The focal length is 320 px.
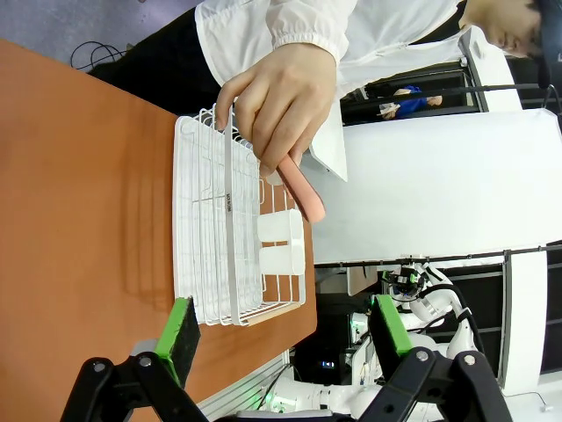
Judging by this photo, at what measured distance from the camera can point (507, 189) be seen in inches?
58.21

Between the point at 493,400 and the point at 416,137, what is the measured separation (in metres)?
1.886

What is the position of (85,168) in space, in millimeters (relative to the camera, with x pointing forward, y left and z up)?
(411, 291, 71)

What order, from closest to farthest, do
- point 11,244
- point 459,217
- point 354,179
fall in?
1. point 11,244
2. point 459,217
3. point 354,179

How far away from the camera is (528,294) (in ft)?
10.621

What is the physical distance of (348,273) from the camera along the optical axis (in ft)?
6.666

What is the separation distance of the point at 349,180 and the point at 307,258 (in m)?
0.815

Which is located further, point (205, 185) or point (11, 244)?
point (205, 185)

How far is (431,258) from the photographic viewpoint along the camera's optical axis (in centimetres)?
160.8

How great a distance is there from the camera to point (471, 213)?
1.547 m

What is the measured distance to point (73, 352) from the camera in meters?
0.349

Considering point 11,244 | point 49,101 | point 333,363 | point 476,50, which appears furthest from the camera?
point 476,50

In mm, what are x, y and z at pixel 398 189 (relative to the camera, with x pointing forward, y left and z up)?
(1729, -671, 149)

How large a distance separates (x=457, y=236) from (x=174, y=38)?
162.3cm

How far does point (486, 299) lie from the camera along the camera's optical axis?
3852 millimetres

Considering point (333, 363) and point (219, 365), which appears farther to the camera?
point (333, 363)

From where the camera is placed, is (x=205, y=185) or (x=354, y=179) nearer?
(x=205, y=185)

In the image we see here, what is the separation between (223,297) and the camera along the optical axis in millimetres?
679

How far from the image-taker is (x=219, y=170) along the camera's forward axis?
0.728 meters

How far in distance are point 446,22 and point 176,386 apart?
74.8 centimetres

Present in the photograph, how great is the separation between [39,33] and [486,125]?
2350 millimetres

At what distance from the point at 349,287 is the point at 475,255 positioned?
83.4 centimetres

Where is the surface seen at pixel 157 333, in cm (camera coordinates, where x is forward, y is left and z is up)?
(50.2, 21.4, -20.5)
